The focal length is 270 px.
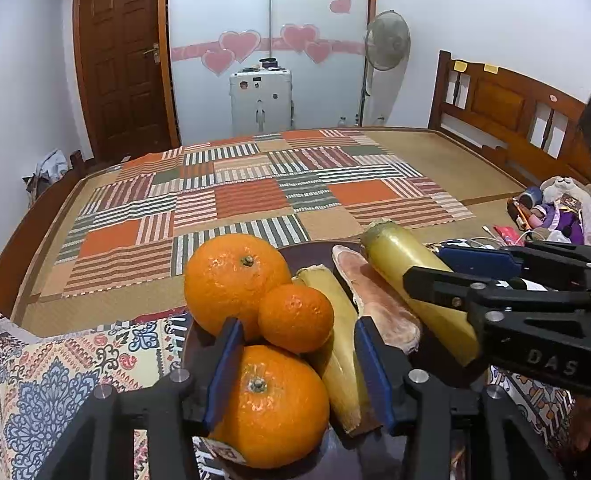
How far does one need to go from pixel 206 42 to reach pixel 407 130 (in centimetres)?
141.0

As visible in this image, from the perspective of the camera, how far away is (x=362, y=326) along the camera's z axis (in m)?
0.11

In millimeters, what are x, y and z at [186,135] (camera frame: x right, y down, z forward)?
(-787, -760, 1761)

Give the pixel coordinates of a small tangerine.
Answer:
(295, 317)

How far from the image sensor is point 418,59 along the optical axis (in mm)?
1345

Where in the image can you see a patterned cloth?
[34, 381]

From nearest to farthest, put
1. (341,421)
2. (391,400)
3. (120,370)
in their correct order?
1. (391,400)
2. (341,421)
3. (120,370)

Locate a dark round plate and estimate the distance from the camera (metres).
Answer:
(326,478), 0.095 metres

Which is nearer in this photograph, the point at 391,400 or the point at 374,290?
the point at 391,400

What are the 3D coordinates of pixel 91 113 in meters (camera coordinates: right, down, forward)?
(-1.855, -1.180, 1.764)

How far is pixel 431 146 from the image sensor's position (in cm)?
113.5

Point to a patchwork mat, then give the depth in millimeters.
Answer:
(247, 199), 697 millimeters

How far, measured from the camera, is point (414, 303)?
0.492 ft

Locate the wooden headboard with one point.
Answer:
(508, 102)

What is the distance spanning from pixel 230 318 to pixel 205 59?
6.401ft

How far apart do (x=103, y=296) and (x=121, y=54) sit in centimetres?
234.6

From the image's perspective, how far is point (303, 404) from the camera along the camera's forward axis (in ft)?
0.33

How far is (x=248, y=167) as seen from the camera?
2.814 feet

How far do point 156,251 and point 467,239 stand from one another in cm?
72.2

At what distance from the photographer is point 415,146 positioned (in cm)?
111.0

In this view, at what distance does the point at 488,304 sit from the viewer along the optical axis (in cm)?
8.8

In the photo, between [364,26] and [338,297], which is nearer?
[338,297]
